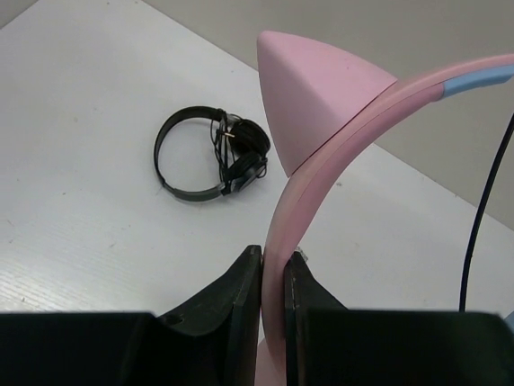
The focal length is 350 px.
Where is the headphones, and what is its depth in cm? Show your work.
Position in the image: (238, 136)
Opposite edges: (154, 153), (266, 153)
Span in pixels = 266 − 154 = 112 px
Actual span ≈ 16.7 cm
Distance from the camera = focal length × actual span / span in pixels = 350 × 16.7 / 112 = 52.2 cm
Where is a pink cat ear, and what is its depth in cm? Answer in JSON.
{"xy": [316, 85], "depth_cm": 11.4}
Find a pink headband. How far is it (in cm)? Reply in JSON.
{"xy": [330, 101], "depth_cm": 11.1}
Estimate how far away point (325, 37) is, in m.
0.584
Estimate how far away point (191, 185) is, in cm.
53.4
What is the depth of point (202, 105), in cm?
55.3
